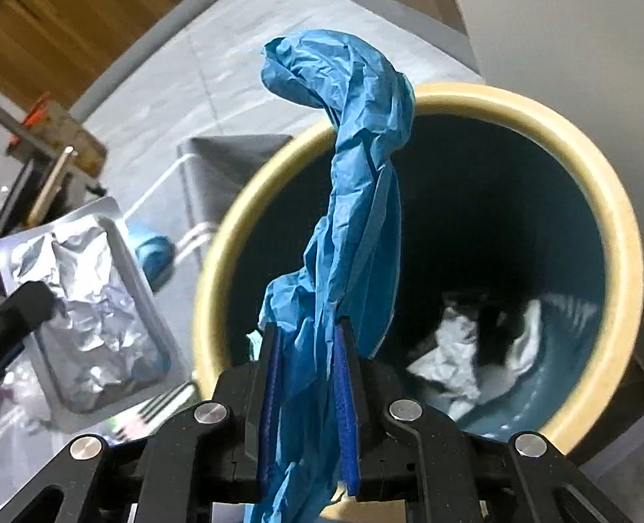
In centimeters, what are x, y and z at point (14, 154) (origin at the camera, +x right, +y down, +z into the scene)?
(-95.8, -31.7, 98.0)

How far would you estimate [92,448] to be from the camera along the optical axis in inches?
2.60

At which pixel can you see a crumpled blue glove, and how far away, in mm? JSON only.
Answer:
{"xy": [349, 167], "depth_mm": 122}

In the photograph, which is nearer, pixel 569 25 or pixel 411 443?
pixel 411 443

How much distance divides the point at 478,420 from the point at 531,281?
0.481 feet

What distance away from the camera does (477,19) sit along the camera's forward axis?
0.24 m

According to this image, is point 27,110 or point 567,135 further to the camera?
point 27,110

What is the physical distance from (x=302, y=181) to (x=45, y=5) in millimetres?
1643

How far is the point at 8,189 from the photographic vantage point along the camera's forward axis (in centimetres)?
92.6

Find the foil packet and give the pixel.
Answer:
(90,300)

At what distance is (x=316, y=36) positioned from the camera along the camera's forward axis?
0.14 metres

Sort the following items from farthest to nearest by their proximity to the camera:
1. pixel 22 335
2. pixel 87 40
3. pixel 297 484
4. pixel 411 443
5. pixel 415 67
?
pixel 87 40 → pixel 415 67 → pixel 22 335 → pixel 297 484 → pixel 411 443

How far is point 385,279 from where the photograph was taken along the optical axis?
0.13 m

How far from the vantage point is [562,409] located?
0.14 metres

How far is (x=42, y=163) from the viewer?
86.1 cm

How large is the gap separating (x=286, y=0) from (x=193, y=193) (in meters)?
0.99

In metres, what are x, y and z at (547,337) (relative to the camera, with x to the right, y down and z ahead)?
(0.222, 0.078, 0.355)

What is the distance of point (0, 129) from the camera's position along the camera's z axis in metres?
1.10

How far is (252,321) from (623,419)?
36.3 cm
